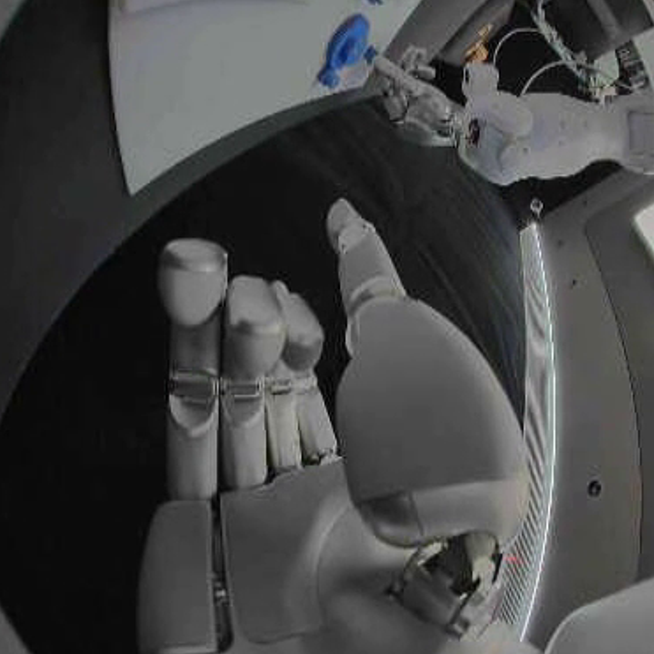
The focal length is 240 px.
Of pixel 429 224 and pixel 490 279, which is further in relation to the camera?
pixel 490 279

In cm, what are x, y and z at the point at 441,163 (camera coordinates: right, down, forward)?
(78.4, -91.4, 137.7)

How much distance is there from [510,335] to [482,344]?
54.7 cm

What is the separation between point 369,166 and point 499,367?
113.2 cm

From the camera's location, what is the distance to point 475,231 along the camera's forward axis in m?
1.387

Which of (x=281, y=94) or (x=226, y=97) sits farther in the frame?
(x=281, y=94)

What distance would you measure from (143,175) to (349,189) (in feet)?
2.591

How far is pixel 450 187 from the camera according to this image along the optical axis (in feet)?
4.414

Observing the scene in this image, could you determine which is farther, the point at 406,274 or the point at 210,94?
the point at 406,274

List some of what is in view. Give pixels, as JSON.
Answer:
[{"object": "board", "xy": [207, 44]}]

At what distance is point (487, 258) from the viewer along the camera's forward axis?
4.625 ft

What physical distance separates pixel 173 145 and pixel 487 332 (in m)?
1.436

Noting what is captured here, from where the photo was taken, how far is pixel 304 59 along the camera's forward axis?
7.00 inches

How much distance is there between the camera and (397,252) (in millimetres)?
869

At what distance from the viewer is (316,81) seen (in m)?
0.230

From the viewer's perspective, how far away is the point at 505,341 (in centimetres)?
127.8

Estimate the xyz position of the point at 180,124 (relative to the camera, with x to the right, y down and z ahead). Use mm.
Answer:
(-108, -117, 130)

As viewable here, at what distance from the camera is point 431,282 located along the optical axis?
0.941 metres
